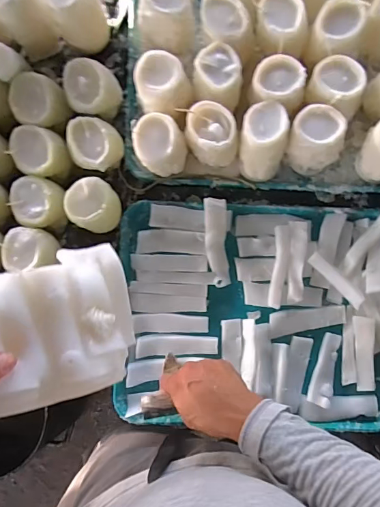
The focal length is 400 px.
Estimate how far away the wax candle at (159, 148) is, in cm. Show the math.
Opposite edges: (161, 113), (161, 177)
Physical size ~ 9.2 cm
Size in pixels = 177 - 113 = 64 px
Depth = focal length * physical size / size in pixels = 400 * 9.2 / 64 = 57.5 cm
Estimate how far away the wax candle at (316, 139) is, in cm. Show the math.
Opposite edges: (316, 103), (316, 174)
Physical size ~ 10.2 cm
Size in pixels = 174 - 103 = 71 px
Depth = focal length * physical size / size in pixels = 400 * 10.2 / 71 = 57.5 cm
